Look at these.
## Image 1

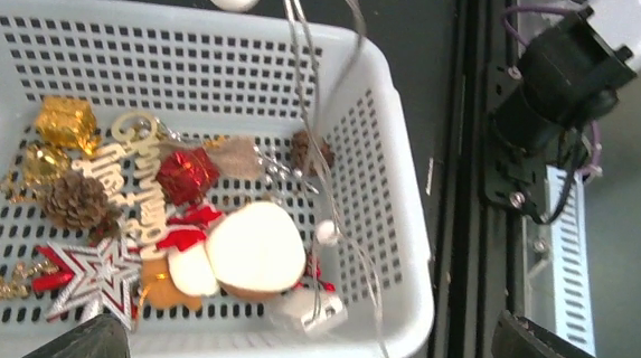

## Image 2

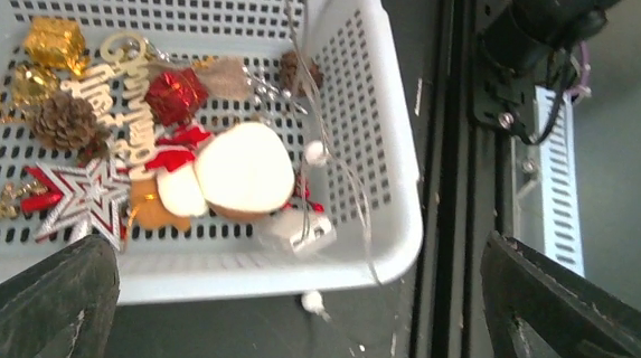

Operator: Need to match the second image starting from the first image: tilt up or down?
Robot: down
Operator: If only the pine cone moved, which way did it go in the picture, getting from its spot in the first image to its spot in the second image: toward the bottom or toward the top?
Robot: toward the top
